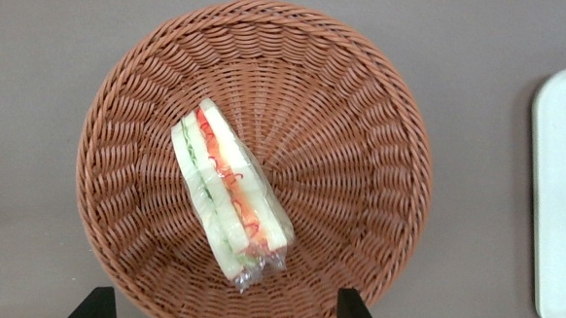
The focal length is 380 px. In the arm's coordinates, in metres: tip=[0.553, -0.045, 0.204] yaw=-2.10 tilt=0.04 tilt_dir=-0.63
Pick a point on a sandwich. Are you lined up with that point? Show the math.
Sandwich: at (229, 194)
Where the gripper would land: (237, 238)
Error right in the picture ≈ -0.005 m
Error up in the picture ≈ 0.025 m
Picture right, in the arm's axes = (cos(yaw), sin(yaw)) = (cos(-2.10), sin(-2.10)) = (-0.505, -0.863)
Picture up, in the arm's axes = (-sin(yaw), cos(yaw)) = (0.863, -0.505)
Move = error right × picture right + error up × picture up = -0.005 × (-0.505, -0.863) + 0.025 × (0.863, -0.505) = (0.024, -0.008) m
Target = tip + move = (0.553, -0.045) + (0.024, -0.008) = (0.577, -0.053) m
Distance to move = √(0.024² + (-0.008)²) = 0.025 m
Lined up (within 0.02 m)? 0.025 ≥ 0.02, so no
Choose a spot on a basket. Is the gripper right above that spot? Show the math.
Basket: at (352, 159)
Where the gripper would land: (237, 238)
Error right in the picture ≈ 0.102 m
Error up in the picture ≈ 0.040 m
Picture right, in the arm's axes = (cos(yaw), sin(yaw)) = (cos(-2.10), sin(-2.10)) = (-0.505, -0.863)
Picture up, in the arm's axes = (-sin(yaw), cos(yaw)) = (0.863, -0.505)
Move = error right × picture right + error up × picture up = 0.102 × (-0.505, -0.863) + 0.040 × (0.863, -0.505) = (-0.017, -0.108) m
Target = tip + move = (0.553, -0.045) + (-0.017, -0.108) = (0.536, -0.153) m
Distance to move = √((-0.017)² + (-0.108)²) = 0.109 m
Lined up (within 0.02 m)? 0.109 ≥ 0.02, so no
